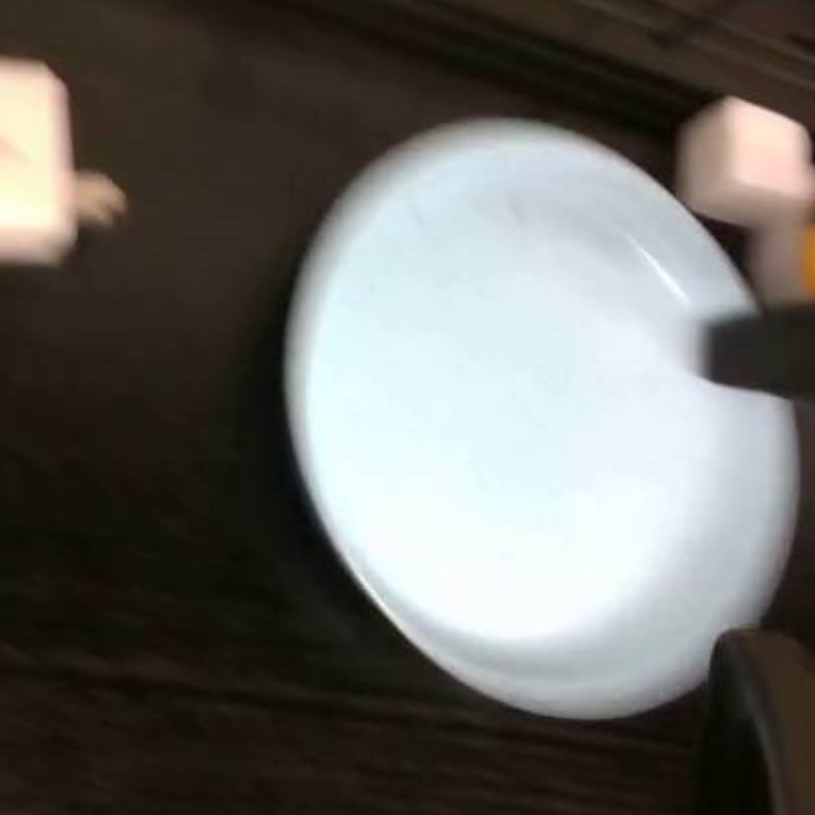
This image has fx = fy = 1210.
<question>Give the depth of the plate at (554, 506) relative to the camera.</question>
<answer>That's 40.3 centimeters.</answer>
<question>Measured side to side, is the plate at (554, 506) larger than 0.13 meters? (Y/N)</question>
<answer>Y</answer>
